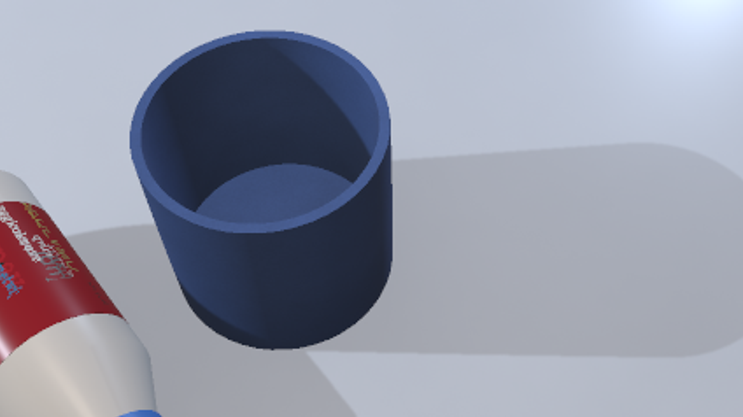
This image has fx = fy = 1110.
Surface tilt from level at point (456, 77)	0°
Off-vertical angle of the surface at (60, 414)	58°
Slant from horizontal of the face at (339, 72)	90°
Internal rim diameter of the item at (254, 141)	6.5 centimetres
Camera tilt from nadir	35°
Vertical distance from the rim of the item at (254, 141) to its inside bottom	6.0 centimetres
